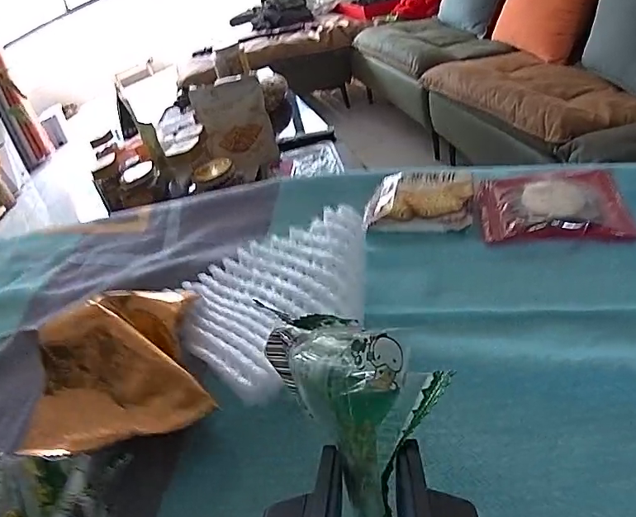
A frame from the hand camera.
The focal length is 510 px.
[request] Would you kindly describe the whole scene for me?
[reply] A dark two-jawed gripper holds a clear and green plastic wrapper above a surface covered with a teal and grey cloth. Also on the cloth are a crumpled gold-coloured packet, a piece of white foam netting and two sealed packets. Behind it is a bright room with a cushioned sofa and a low table crowded with jars and bags.
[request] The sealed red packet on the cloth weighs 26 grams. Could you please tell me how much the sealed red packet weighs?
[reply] It weighs 26 grams.
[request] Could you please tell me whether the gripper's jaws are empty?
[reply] No, they're holding something.
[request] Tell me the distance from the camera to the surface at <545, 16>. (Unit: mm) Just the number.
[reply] 1433
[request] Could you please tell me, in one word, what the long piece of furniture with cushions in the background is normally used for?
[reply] Sitting
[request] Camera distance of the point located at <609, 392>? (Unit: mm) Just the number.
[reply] 164
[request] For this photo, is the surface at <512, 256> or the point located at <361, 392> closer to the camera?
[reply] point located at <361, 392>
